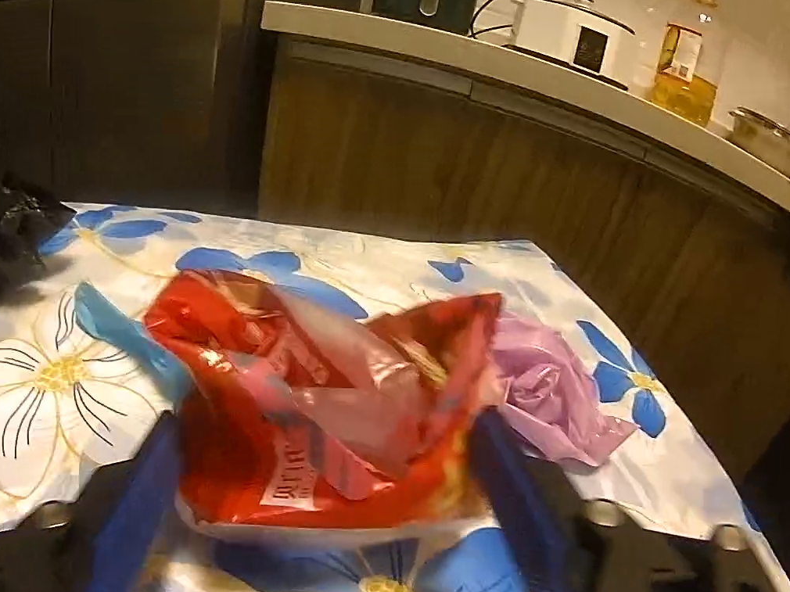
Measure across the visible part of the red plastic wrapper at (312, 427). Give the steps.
Physical size ≈ 5.0 cm
Edges: (304, 527), (323, 307)
Size in pixels = sqrt((323 - 304)^2 + (527 - 307)^2) = 221 px
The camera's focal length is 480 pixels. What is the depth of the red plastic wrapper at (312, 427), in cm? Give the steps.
Distance = focal length * physical size / size in pixels = 480 * 5.0 / 221 = 10.9 cm
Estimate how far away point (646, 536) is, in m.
0.06
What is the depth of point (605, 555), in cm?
6.0
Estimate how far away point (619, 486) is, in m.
0.19
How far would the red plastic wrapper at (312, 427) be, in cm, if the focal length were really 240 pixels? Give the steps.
Distance = focal length * physical size / size in pixels = 240 * 5.0 / 221 = 5.4 cm
